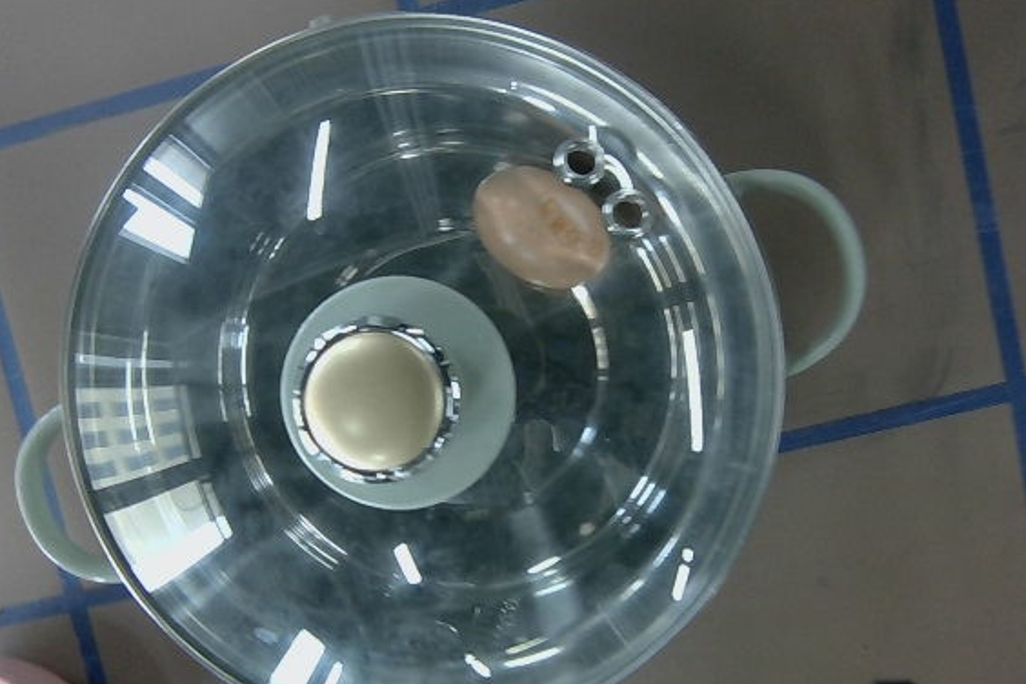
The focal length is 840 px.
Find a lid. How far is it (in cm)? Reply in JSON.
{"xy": [424, 359], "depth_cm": 21.1}
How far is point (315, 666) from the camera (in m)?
0.30
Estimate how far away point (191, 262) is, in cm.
30.5
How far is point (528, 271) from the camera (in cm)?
32.4
